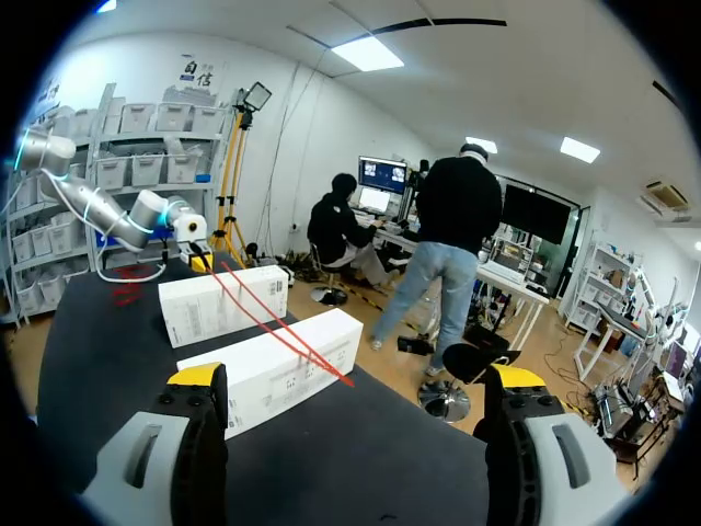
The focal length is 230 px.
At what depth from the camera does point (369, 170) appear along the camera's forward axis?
2483 millimetres

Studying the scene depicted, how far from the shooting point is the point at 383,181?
2.436 metres

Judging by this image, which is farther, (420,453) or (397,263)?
(397,263)

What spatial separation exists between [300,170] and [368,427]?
2996mm

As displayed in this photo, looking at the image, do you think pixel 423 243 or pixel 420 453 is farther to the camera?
pixel 423 243

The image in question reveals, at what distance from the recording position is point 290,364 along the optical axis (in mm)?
262

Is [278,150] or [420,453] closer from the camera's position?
[420,453]

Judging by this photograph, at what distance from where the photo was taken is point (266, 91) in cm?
138.3

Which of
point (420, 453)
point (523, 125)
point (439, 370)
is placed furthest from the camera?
point (523, 125)

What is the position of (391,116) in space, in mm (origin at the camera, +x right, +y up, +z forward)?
(672, 2936, 3749)

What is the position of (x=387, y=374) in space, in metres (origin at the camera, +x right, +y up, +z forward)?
(0.205, -0.716, 1.441)

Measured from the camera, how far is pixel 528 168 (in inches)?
140.80

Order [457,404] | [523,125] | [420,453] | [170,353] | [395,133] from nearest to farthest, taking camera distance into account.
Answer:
[420,453]
[170,353]
[457,404]
[523,125]
[395,133]

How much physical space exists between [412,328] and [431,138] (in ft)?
14.409

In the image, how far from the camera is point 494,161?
4.290 m

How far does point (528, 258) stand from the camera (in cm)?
150.4

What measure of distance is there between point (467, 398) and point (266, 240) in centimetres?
270.4

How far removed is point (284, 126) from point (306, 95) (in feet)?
1.808

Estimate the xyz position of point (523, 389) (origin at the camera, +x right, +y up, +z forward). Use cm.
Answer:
(6.3, -4.6, 6.1)

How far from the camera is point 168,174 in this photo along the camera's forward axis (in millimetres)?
1167

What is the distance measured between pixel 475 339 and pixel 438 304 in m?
0.558

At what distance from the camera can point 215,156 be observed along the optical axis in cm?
167.9

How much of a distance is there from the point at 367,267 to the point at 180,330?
2.233 metres
